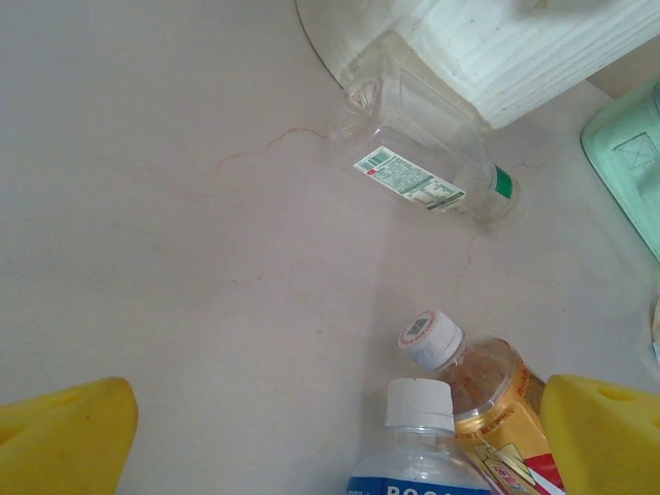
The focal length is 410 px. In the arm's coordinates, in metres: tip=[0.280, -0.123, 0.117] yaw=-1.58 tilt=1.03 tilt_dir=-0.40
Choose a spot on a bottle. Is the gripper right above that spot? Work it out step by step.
Bottle: pixel (425, 463)
Going straight down, the gripper lands at: (209, 421)
Offset right in the picture ≈ 0.077 m
Offset up in the picture ≈ -0.016 m
Picture right, in the arm's axes = (cos(yaw), sin(yaw)) = (cos(-1.58), sin(-1.58)) = (-0.009, -1.000)
Picture up, in the arm's axes = (-sin(yaw), cos(yaw)) = (1.000, -0.009)
Move = offset right × picture right + offset up × picture up = 0.077 × (-0.009, -1.000) + (-0.016) × (1.000, -0.009) = (-0.017, -0.077) m
New position = tip + move = (0.280, -0.123) + (-0.017, -0.077) = (0.263, -0.200) m
Distance to move = √((-0.017)² + (-0.077)²) = 0.079 m
Lined up (within 0.02 m)? 0.079 ≥ 0.02, so no
